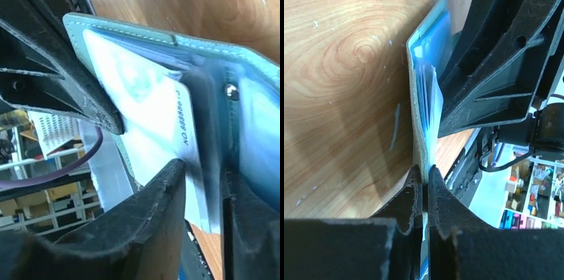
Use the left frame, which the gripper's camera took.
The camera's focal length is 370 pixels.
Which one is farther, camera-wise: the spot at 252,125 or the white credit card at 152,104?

the white credit card at 152,104

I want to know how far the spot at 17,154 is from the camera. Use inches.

188.0 inches

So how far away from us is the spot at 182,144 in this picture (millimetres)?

136 millimetres

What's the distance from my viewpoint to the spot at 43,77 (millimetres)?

200 millimetres

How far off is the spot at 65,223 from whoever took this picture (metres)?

5.630 metres

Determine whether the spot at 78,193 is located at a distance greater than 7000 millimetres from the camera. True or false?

false

